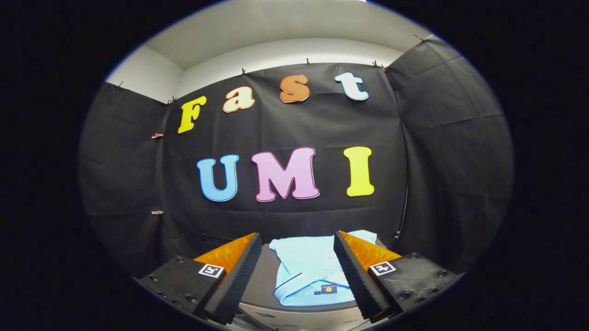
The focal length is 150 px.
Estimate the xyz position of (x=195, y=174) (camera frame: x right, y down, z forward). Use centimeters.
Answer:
(-71.1, 1.8, 86.8)

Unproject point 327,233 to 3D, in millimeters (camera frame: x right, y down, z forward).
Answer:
(162, 395, 769)

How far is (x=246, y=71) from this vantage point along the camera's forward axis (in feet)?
3.28

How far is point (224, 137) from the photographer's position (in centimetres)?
86.9

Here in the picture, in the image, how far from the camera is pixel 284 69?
88.8cm

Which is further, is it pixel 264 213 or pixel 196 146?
pixel 196 146

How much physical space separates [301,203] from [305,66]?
1.12 metres

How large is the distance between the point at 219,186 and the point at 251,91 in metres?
0.77

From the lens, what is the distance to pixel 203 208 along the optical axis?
0.84 metres

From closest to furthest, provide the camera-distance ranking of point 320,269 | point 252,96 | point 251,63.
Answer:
point 320,269 → point 252,96 → point 251,63

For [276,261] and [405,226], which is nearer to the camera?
[276,261]

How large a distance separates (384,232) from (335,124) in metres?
0.81

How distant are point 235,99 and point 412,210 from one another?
1440 mm

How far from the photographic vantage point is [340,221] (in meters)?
0.77

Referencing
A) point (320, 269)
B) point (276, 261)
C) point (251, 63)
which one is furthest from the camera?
point (251, 63)

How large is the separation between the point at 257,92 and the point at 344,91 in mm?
590

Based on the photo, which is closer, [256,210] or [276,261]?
[276,261]

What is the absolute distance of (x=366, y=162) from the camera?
2.571ft

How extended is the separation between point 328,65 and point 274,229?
1376 millimetres

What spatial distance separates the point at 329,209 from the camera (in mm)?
780

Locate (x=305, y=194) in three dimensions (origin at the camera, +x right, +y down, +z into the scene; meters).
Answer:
(0.040, 0.138, 0.799)

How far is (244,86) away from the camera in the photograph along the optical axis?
2.934 ft

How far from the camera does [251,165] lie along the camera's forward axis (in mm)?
840
